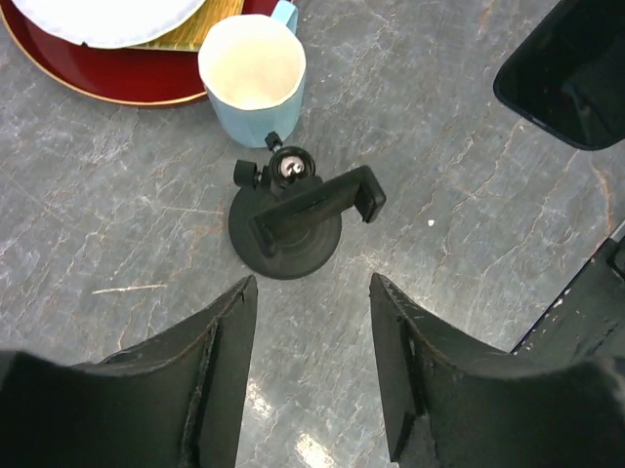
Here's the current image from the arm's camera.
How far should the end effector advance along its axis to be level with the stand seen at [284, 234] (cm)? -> 5.3 centimetres
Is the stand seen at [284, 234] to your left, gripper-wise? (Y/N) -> Y
